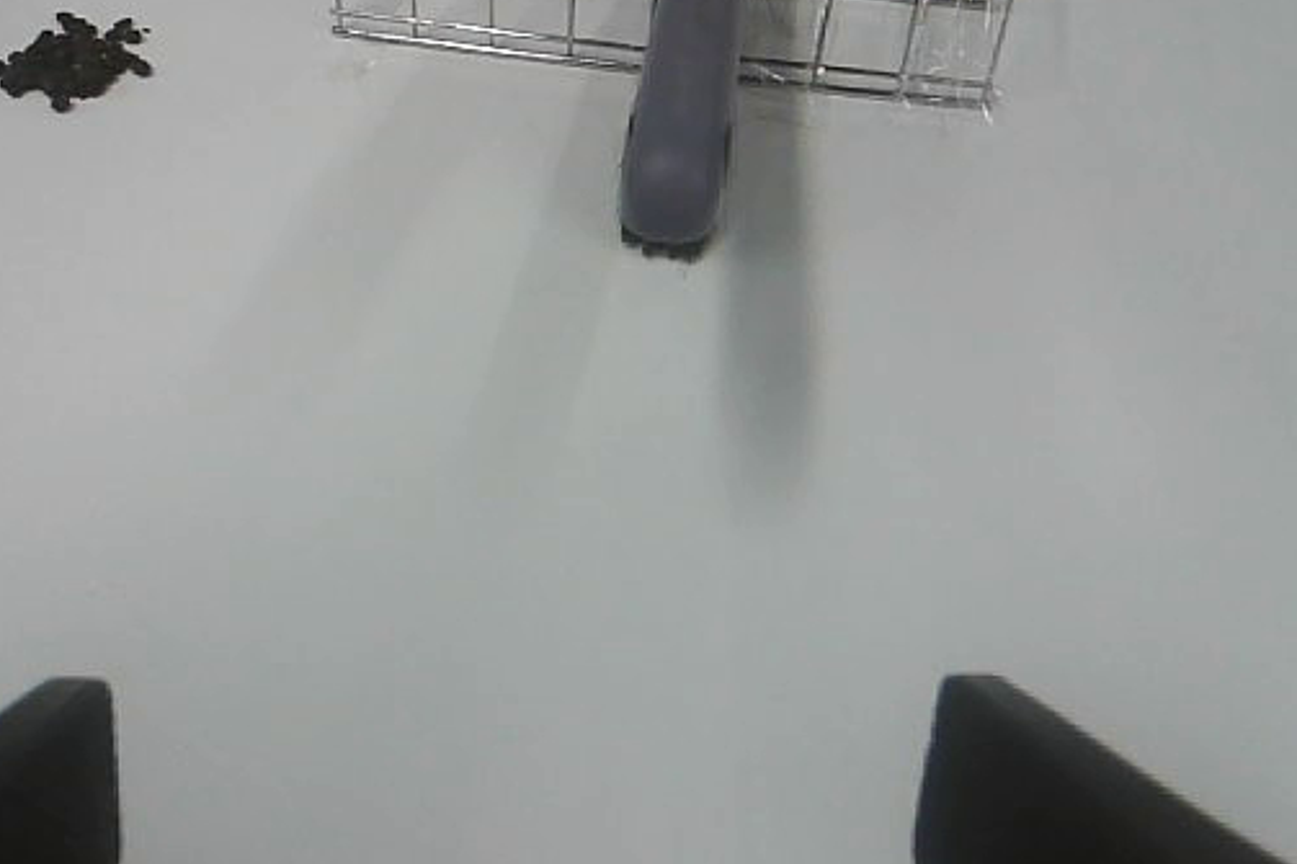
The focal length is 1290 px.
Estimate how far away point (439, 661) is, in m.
0.385
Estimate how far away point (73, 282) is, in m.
0.492
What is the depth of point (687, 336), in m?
0.470
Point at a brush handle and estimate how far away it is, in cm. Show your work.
Location: (687, 94)
Opposite edges: (649, 48), (741, 62)
Size in pixels = sqrt((741 - 649)^2 + (62 - 48)^2) = 93 px
Real size: about 3.4 cm
Depth = focal length * real size / size in pixels = 1290 * 3.4 / 93 = 47.2 cm
